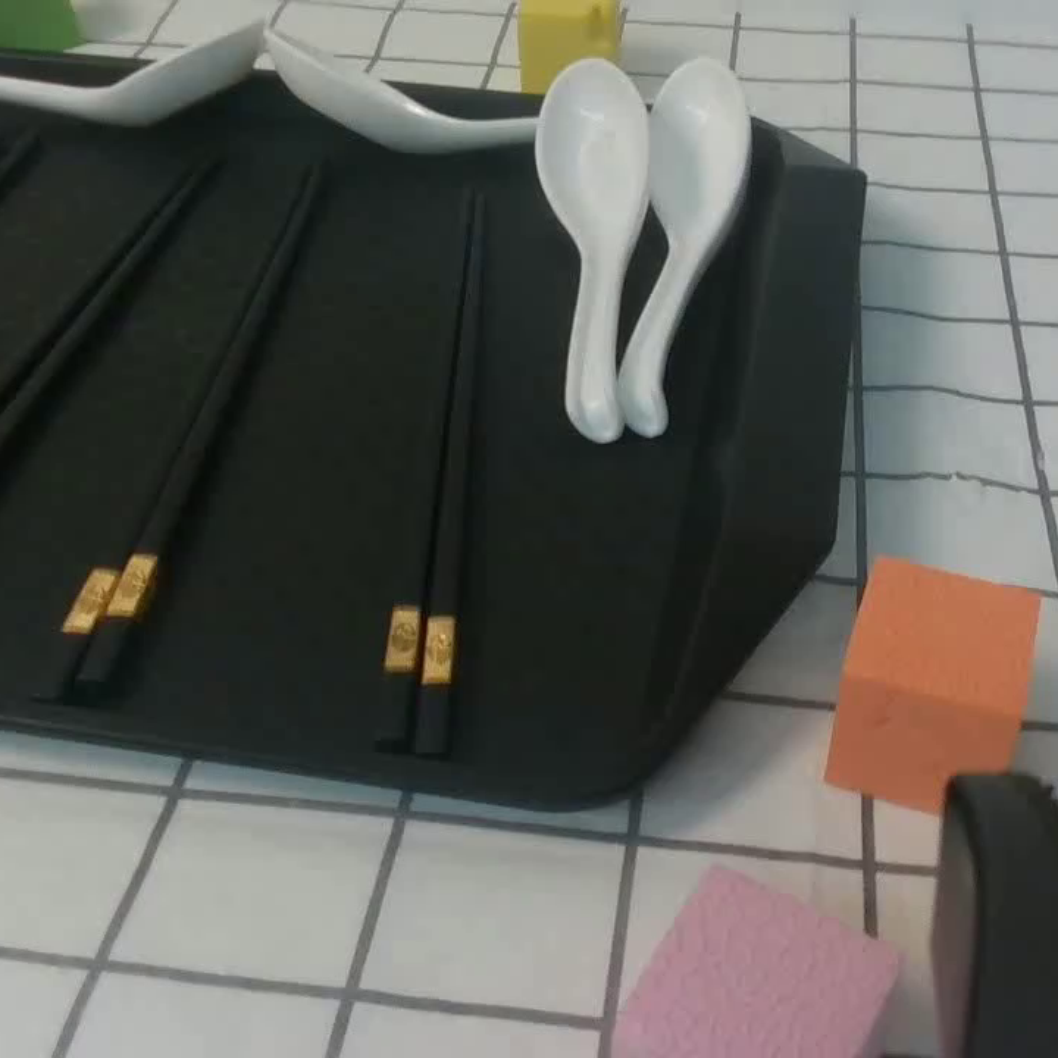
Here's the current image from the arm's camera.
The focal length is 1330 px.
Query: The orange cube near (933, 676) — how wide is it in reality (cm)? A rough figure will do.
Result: Around 4 cm
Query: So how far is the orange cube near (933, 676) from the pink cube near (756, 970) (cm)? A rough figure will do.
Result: Around 7 cm
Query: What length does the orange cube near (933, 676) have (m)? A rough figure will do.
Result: Around 0.05 m
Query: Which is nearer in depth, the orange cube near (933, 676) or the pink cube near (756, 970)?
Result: The pink cube
